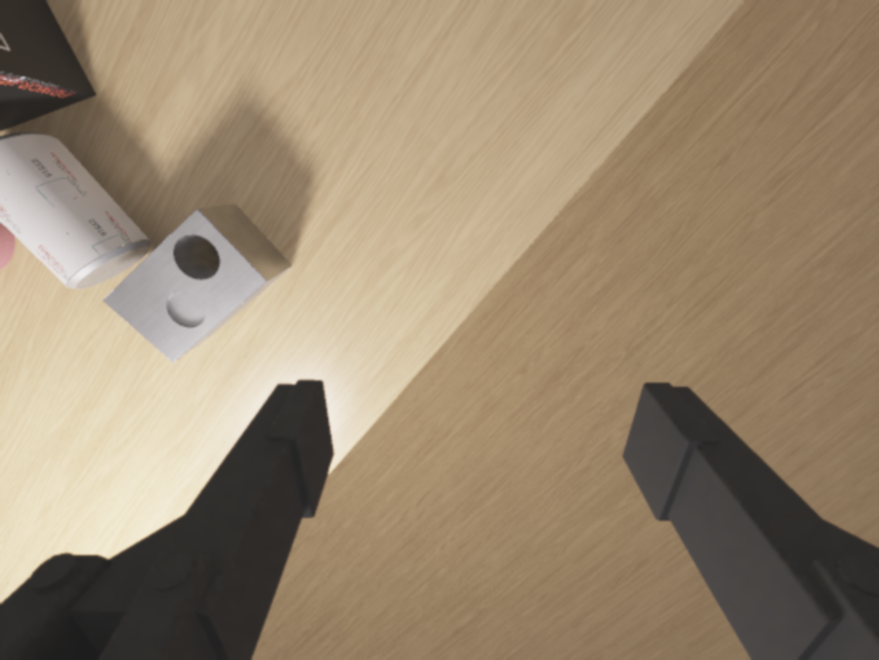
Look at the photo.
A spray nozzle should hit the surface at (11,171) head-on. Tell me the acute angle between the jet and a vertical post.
29 deg.
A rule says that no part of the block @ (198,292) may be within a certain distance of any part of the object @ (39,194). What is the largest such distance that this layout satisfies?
1.8 cm.
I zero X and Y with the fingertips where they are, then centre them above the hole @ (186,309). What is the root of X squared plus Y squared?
22.9 cm.
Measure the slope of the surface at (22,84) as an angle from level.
89 deg.
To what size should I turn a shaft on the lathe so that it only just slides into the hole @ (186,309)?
3.3 cm.
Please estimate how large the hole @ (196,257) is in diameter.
3.8 cm.
